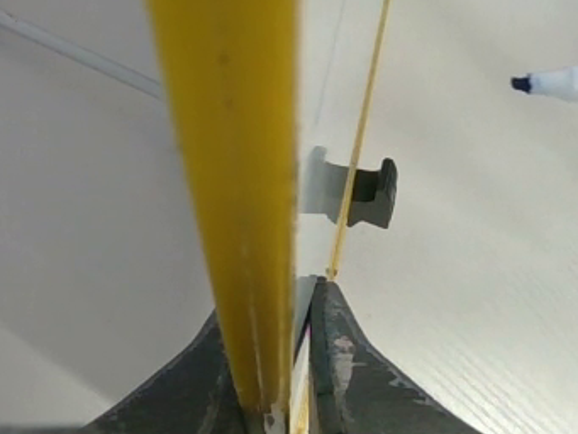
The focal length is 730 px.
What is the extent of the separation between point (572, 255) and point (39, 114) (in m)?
0.274

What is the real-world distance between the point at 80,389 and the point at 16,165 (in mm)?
68

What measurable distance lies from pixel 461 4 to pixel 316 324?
30.1 centimetres

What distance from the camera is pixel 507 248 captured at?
0.346m

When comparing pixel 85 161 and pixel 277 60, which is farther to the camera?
pixel 85 161

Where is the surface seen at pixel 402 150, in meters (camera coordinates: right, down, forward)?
(0.049, -0.029, 0.319)

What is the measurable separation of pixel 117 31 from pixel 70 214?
68 mm

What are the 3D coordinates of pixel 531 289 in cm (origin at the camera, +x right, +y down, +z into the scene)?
(11.5, 3.4, 34.8)

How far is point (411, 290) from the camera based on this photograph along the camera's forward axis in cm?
29.9

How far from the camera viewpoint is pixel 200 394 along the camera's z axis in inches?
3.48

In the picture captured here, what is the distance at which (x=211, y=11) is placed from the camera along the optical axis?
49 millimetres

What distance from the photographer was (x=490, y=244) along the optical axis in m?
0.338

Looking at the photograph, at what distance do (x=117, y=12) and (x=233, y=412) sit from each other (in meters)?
0.198

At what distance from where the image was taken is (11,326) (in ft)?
0.665

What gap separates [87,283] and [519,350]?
0.665ft

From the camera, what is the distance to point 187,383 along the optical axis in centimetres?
9.2

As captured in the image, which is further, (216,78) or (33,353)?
(33,353)

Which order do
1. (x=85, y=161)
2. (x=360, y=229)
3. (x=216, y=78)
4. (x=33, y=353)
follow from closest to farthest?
(x=216, y=78), (x=33, y=353), (x=85, y=161), (x=360, y=229)

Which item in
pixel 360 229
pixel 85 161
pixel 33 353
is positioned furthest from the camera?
pixel 360 229

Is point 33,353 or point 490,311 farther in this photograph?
point 490,311

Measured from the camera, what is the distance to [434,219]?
32.0 cm

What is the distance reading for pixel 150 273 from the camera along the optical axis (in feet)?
0.762

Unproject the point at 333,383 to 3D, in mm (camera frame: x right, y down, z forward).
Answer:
(5, 21, 91)
